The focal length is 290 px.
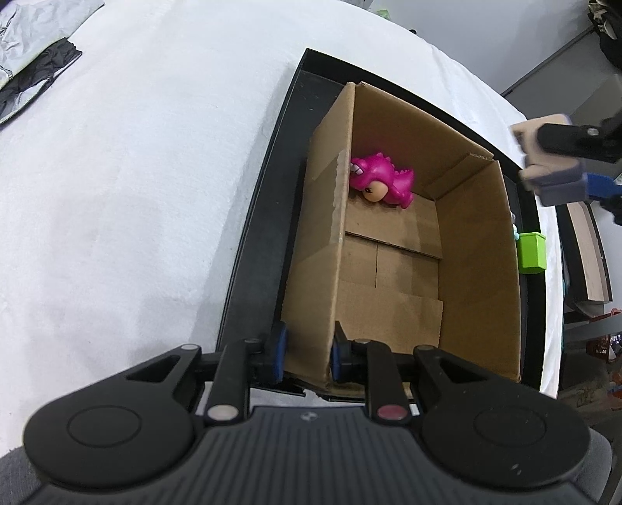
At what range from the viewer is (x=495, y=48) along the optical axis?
3.116ft

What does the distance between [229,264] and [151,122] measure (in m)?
0.16

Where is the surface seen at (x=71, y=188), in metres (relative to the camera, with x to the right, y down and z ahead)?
(-0.208, -0.063, 0.186)

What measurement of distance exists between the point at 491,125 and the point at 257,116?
16.86 inches

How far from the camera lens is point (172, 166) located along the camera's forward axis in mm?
220

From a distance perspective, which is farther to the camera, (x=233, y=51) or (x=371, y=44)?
(x=371, y=44)

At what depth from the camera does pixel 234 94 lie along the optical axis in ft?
0.85

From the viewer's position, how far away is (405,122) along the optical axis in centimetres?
20.3

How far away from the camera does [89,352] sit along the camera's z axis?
0.17m

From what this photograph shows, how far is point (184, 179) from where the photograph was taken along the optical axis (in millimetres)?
220

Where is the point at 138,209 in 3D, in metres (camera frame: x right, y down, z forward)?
(-0.137, -0.041, 0.203)

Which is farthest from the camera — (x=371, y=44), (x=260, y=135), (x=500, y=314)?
(x=371, y=44)

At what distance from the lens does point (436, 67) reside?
405 mm

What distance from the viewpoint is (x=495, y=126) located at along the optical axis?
418 millimetres

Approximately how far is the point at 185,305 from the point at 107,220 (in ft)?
0.32

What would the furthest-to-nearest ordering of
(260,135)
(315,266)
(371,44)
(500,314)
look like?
(371,44) > (260,135) > (500,314) > (315,266)

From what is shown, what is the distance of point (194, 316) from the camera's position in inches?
7.86

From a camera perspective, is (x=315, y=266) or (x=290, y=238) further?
(x=290, y=238)

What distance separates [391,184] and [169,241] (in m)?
0.19

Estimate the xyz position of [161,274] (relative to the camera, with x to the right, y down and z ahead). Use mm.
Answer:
(-110, 10, 198)

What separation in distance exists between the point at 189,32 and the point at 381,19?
355mm

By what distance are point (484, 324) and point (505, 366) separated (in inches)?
1.61

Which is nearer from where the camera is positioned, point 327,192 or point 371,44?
point 327,192
